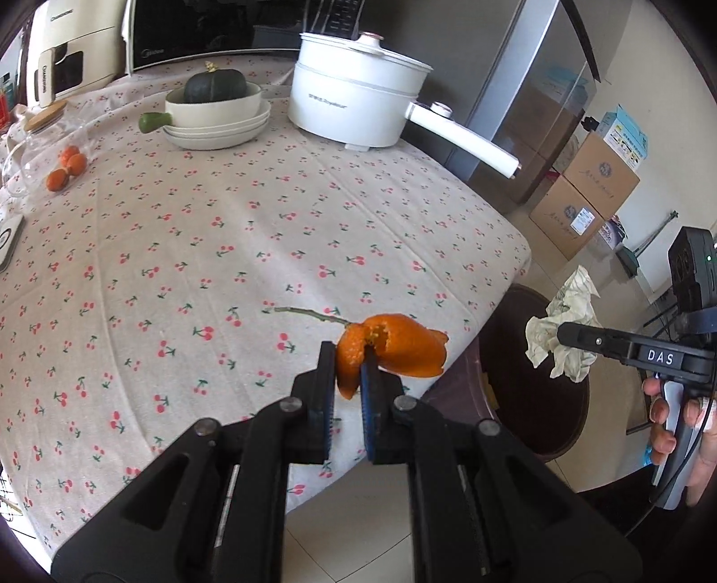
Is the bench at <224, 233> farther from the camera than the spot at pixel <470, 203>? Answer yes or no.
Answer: no
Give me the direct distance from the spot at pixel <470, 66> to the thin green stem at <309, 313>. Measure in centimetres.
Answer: approx. 59.7 centimetres
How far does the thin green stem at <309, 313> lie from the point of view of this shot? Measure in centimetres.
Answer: approx. 22.0 centimetres
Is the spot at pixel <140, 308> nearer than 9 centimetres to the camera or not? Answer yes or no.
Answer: no
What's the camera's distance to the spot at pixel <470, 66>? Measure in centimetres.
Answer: approx. 40.8 centimetres
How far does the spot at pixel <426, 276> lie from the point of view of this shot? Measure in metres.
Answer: approx. 0.271 metres
